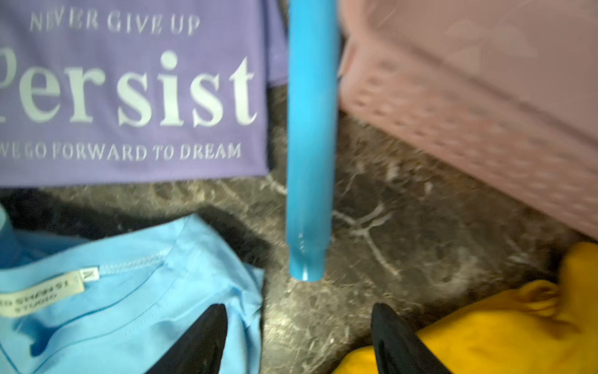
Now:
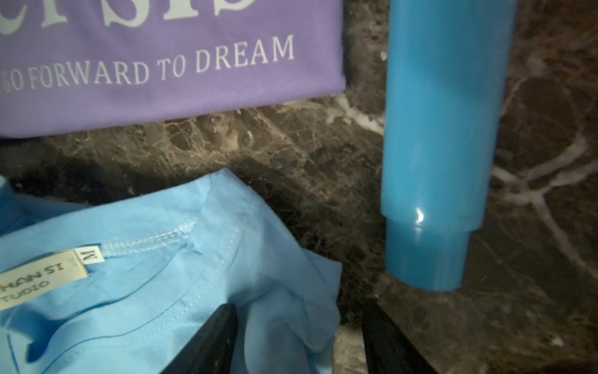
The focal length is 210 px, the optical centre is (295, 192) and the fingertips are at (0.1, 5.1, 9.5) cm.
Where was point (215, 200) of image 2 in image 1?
[186, 234]
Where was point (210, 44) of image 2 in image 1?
[190, 142]
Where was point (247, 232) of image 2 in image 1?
[206, 254]
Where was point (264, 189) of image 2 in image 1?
[220, 226]
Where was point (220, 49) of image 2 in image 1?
[197, 146]
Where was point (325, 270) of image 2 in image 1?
[257, 276]
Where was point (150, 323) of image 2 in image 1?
[133, 321]
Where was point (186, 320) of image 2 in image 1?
[160, 317]
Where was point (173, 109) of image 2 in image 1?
[162, 177]
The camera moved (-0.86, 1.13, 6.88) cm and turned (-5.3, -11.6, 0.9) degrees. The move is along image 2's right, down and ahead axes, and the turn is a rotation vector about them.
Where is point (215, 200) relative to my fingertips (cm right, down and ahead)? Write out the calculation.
In image 1: (186, 234)
Lens distortion: small
With the camera's turn undone = (186, 234) rotated by (5.3, 11.6, -0.9) degrees = (237, 213)
Shift in x = 237 − 215 = 22 px
Pixels from centre = 237 − 295 = -58 px
Depth = (focal length × move right − pixels from centre × move ahead) / shift = (210 × (-0.86) − (-58) × 6.88) / 22 = (-180.6 − (-399.04)) / 22 = 218.44 / 22 = 9.9 cm
Right of the camera = (x − centre x) × depth / focal length = (215 − 295) × 9.9 / 210 = -3.8 cm
Down from the camera = (y − centre y) × depth / focal length = (200 − 192) × 9.9 / 210 = 0.4 cm
From the fingertips = (right, down, depth) − fingertips = (-3.8, 0.4, 9.9) − (0.1, 5.1, 9.5) = (-3.9, -4.7, 0.4) cm
Is that point where the fingertips would close? no
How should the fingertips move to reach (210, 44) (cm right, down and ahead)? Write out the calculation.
In image 1: (190, 142)
Lens distortion: small
With the camera's turn undone = (190, 142) rotated by (5.3, 11.6, -0.9) degrees = (236, 127)
Shift in y = 127 − 44 = 83 px
Pixels from centre = 127 − 192 = -65 px
Depth = (focal length × move down − pixels from centre × move ahead) / shift = (210 × 1.13 − (-65) × 6.88) / 83 = (237.3 − (-447.2)) / 83 = 684.5 / 83 = 8.2 cm
Right of the camera ≈ -3.4 cm
Down from the camera ≈ -5.4 cm
From the fingertips = (right, down, depth) − fingertips = (-3.4, -5.4, 8.2) − (0.1, 5.1, 9.5) = (-3.5, -10.5, -1.3) cm
Is that point where the fingertips would close? no
